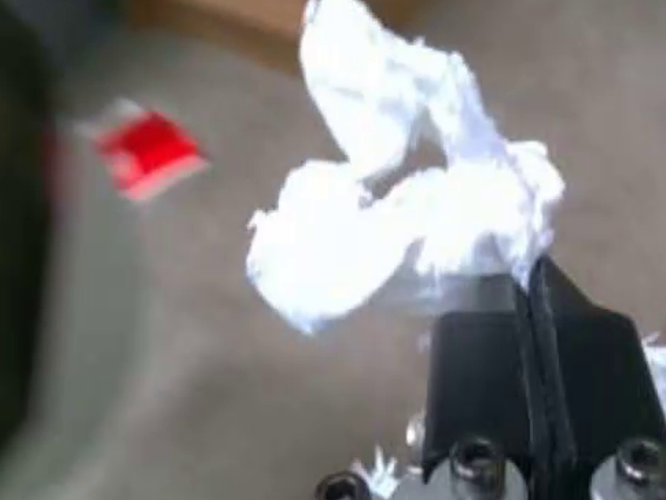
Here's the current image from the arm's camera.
farther from lens, the spot at pixel (165, 360) or the spot at pixel (555, 24): spot at pixel (555, 24)
straight-line distance the spot at pixel (264, 433) to the spot at pixel (577, 216) (inches): 12.2
the spot at pixel (264, 433) depth (inches): 22.0
the spot at pixel (254, 132) distance from viewpoint (inches): 30.8
range to the spot at pixel (170, 78) (inches): 34.8
distance from camera to the spot at pixel (558, 84) (inches): 26.9
sensor-to-spot at pixel (577, 216) distance (inches): 23.1
